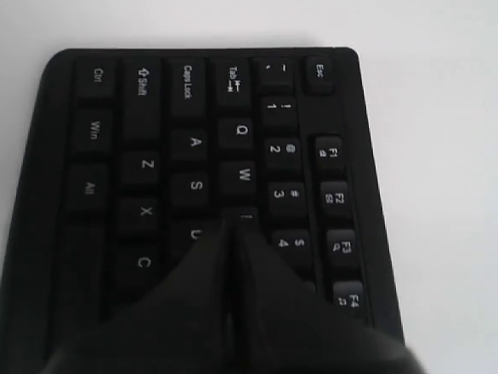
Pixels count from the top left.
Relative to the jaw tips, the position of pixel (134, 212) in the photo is higher.
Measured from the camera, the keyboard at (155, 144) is 16.9 cm away.
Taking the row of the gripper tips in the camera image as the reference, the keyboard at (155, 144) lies above it.
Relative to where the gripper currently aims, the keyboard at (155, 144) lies 2.9 cm left and 1.8 cm up.
